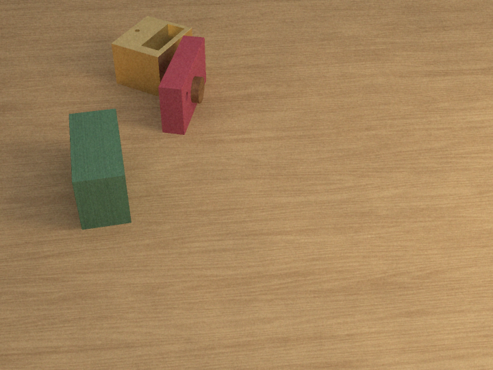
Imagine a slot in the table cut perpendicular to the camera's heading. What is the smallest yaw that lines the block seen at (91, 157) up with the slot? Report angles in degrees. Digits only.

78

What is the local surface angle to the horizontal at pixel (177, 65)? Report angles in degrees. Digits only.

0

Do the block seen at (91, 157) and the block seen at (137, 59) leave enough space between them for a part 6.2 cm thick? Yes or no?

Yes

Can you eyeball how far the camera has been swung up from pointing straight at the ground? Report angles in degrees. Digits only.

48

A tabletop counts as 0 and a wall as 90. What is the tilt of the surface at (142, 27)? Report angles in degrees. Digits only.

1

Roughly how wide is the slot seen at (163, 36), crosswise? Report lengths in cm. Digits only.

2.0

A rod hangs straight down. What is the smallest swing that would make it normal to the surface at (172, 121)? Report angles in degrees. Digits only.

90

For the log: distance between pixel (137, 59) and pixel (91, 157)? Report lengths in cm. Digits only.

17.1

